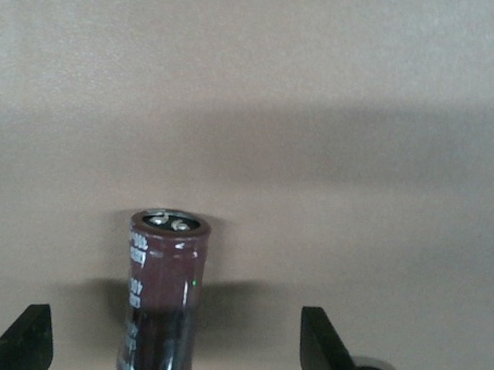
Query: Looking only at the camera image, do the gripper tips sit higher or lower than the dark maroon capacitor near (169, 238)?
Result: lower
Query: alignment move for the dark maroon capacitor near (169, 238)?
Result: left: 0.0 inches / up: 1.6 inches
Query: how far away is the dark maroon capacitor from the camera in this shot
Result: 5.6 inches
